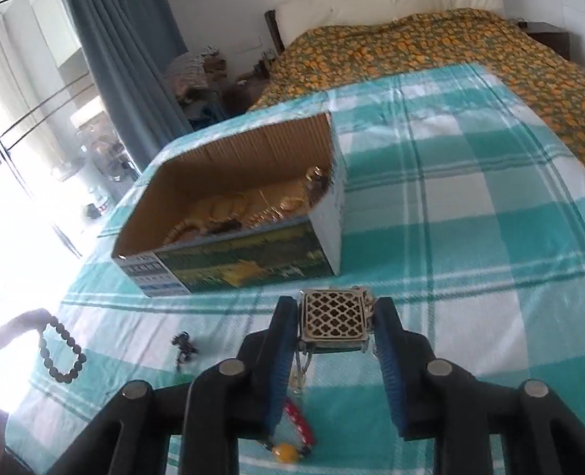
[request] Tell me the distance between the square gold filigree pendant seen at (336,319) and the small dark trinket seen at (182,345). Tell me briefly.
[reply] Roughly 0.251 m.
[request] Guess how far the spot at pixel (309,229) is from the lens. Answer in a sentence.
[reply] It's 0.283 m away.
[request] I want to know how far the square gold filigree pendant seen at (336,319) is from the camera. Tell me briefly.
[reply] 0.120 m or so.
[request] How far is the orange flowered cover seen at (552,75) from where the picture was taken? Answer in a sentence.
[reply] The orange flowered cover seen at (552,75) sits about 0.933 m away.
[request] Estimate the distance between the camera and the spot at pixel (113,265). Tell me briefly.
[reply] Maybe 0.517 m.
[request] What's the range from the camera to the small dark trinket seen at (182,345)? Tell me briefly.
[reply] Around 0.316 m.
